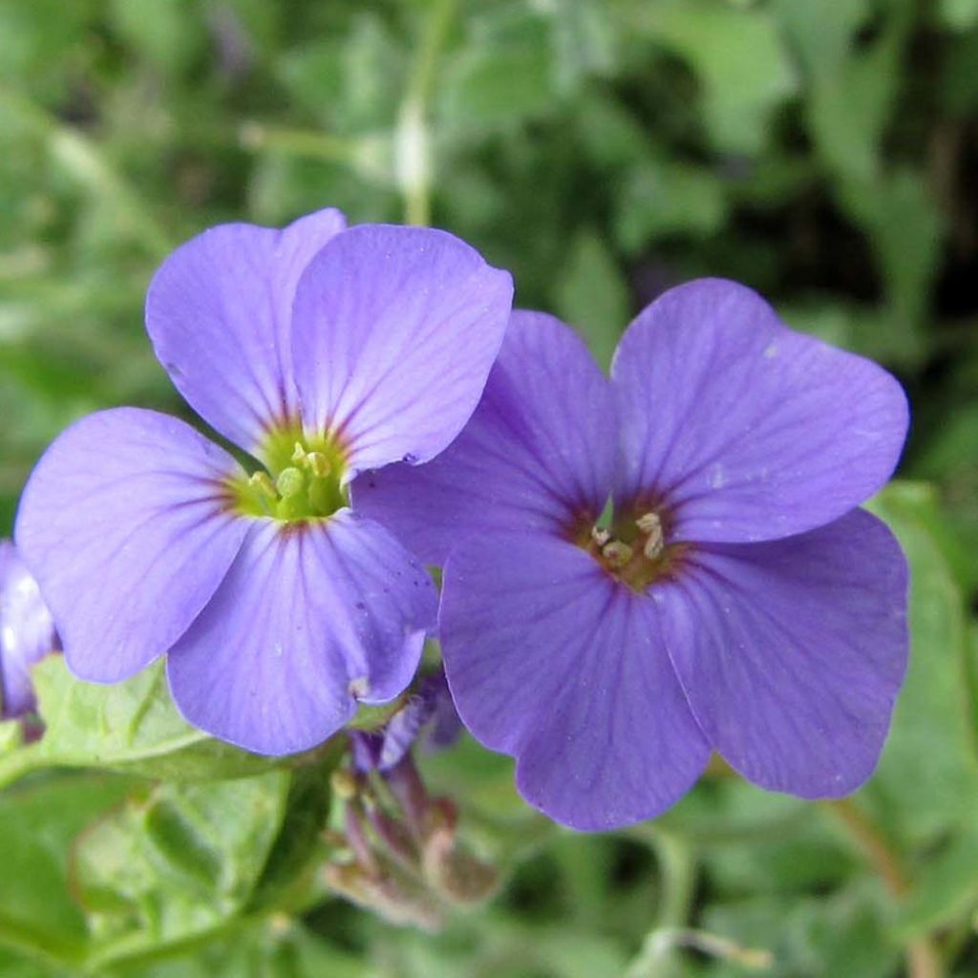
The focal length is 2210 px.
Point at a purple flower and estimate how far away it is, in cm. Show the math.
Location: (674, 558)
Endpoints: (650, 816), (682, 287)
Size in the image = sqrt((682 - 650)^2 + (816 - 287)^2) = 530 px
Actual size ≈ 1.8 cm
Distance = focal length * actual size / size in the image = 2210 * 1.8 / 530 = 7.5 cm
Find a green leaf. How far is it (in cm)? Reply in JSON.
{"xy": [176, 863], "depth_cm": 8.1}
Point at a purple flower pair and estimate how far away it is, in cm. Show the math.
Location: (502, 513)
Endpoints: (51, 451), (900, 595)
Size in the image = sqrt((900 - 51)^2 + (595 - 451)^2) = 861 px
Actual size ≈ 2.9 cm
Distance = focal length * actual size / size in the image = 2210 * 2.9 / 861 = 7.4 cm
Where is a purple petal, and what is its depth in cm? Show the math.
Location: (747, 416)
Endpoints: (615, 364), (888, 476)
Size in the image = sqrt((888 - 615)^2 + (476 - 364)^2) = 295 px
Actual size ≈ 1.0 cm
Distance = focal length * actual size / size in the image = 2210 * 1.0 / 295 = 7.5 cm
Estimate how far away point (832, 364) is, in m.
0.07
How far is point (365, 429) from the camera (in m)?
0.07
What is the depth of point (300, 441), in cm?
7.7
